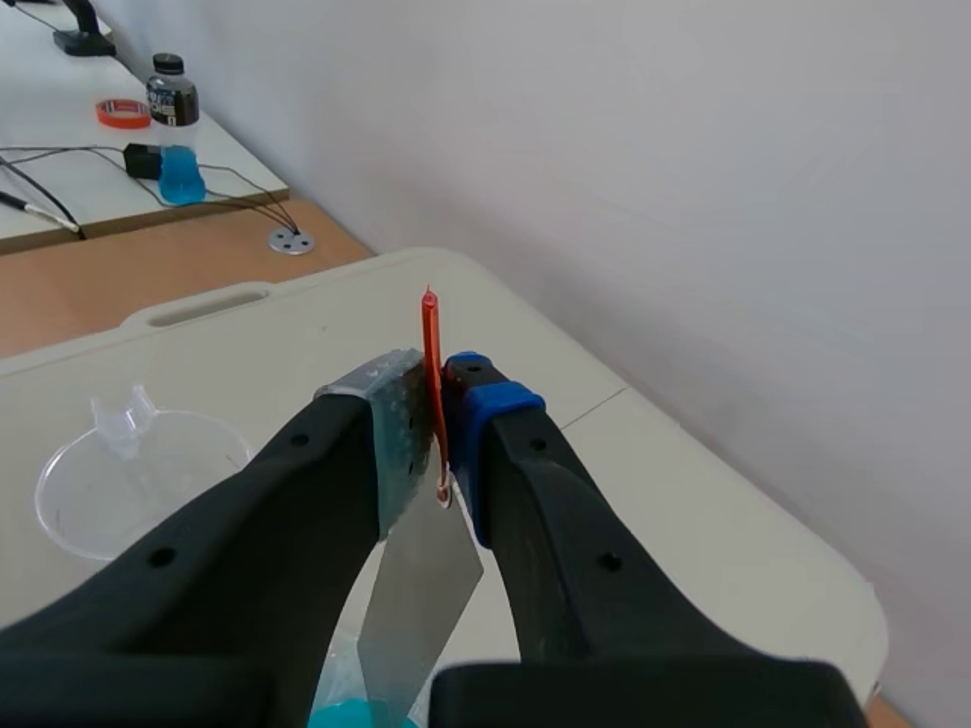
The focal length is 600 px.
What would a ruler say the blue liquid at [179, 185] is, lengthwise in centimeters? Estimated 9.0 cm.
